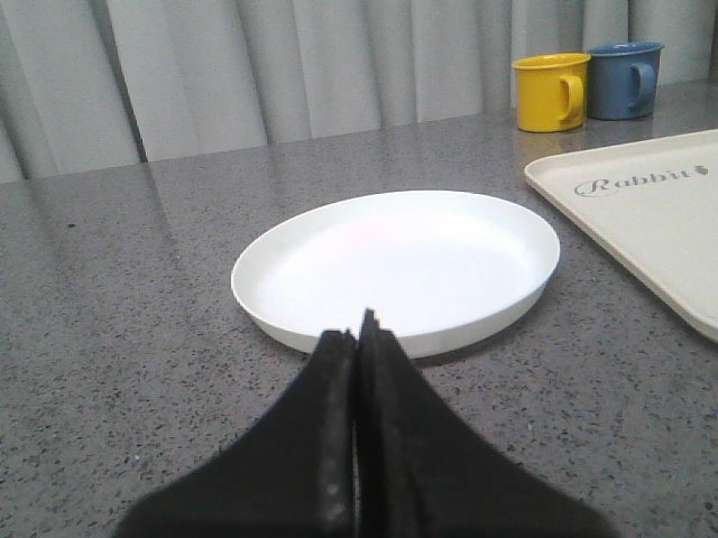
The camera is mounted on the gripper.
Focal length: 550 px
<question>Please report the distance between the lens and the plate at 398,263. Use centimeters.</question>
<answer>The camera is 34.7 cm from the plate at 398,263.</answer>
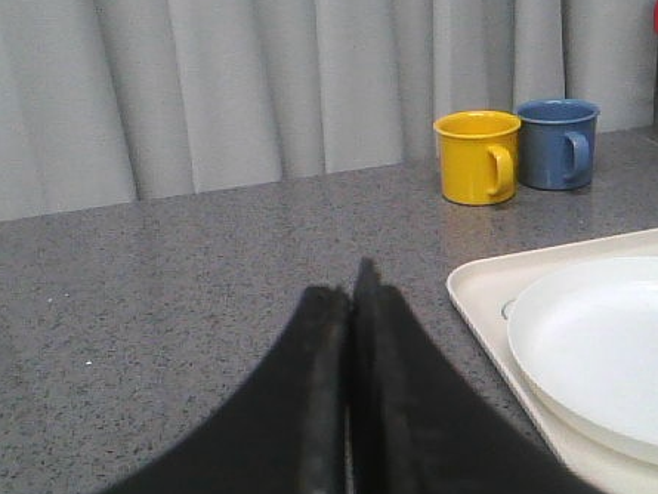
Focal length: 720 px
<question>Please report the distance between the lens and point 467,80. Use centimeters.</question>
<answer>The camera is 74.7 cm from point 467,80.</answer>
